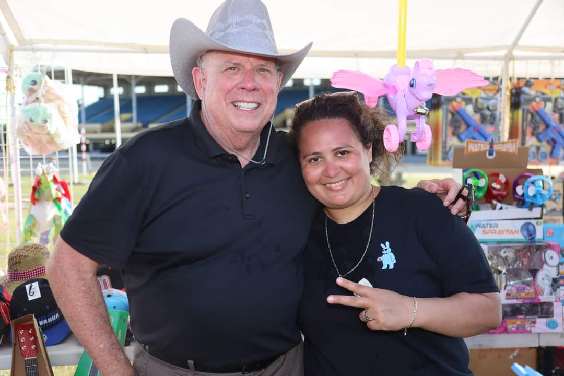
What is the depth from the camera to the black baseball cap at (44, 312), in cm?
200.8
